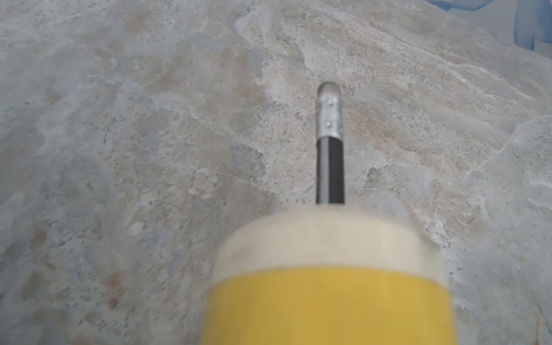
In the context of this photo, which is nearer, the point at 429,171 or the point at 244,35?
the point at 429,171

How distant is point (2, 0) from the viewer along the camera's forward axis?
19.7 centimetres

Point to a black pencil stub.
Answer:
[330,146]

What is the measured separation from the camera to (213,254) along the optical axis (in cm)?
13.8

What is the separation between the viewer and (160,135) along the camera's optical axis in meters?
0.165

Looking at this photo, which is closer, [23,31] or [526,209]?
[526,209]

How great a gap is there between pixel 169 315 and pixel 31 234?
58mm

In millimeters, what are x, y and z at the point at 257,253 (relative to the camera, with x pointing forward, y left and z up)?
(62, 3, -14)

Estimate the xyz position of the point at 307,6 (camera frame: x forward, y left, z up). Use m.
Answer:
(0.237, -0.024, 0.112)

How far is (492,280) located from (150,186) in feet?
0.531

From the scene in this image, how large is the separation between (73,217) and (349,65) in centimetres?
16.5

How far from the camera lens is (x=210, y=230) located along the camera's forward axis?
14.3cm

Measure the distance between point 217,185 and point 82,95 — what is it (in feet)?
0.251

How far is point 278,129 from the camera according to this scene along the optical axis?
0.176 metres

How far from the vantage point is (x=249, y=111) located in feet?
0.586

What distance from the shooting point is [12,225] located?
13.7 centimetres

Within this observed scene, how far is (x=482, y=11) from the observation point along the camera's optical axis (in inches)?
11.55

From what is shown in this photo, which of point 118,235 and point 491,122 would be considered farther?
point 491,122
